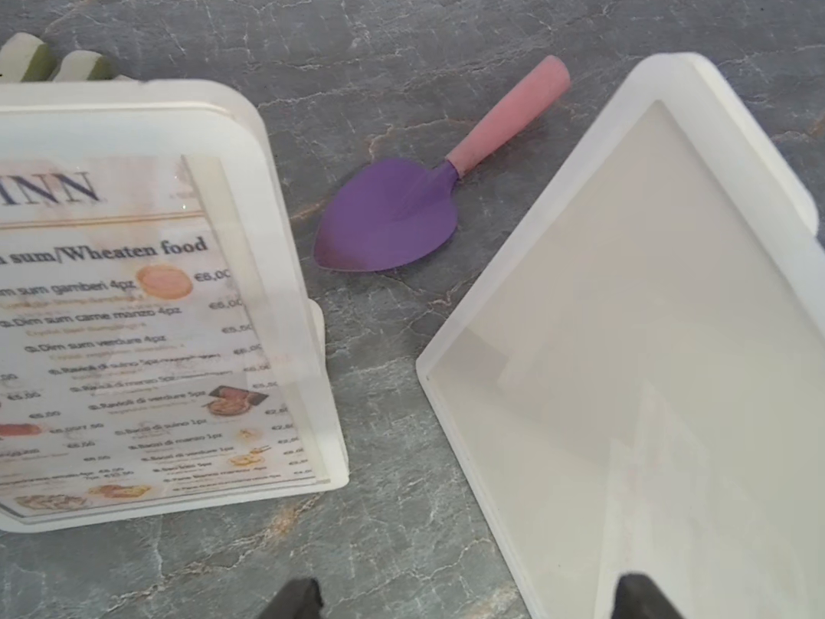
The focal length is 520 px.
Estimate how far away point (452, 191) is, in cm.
36.4
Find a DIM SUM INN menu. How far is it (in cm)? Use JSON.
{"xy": [3, 314], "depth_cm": 14.4}
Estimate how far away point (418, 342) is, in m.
0.325
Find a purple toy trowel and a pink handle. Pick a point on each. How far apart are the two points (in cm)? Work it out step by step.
Purple toy trowel: at (391, 215), depth ≈ 34.5 cm
Pink handle: at (545, 84), depth ≈ 36.0 cm
Gap in the image plane ≈ 13.7 cm
Depth gap = 36.0 − 34.5 = 1.5 cm
Distance = √(gap in the image plane² + depth gap²) = √(13.7² + 1.5²) = 13.8 cm
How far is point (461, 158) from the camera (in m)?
0.356
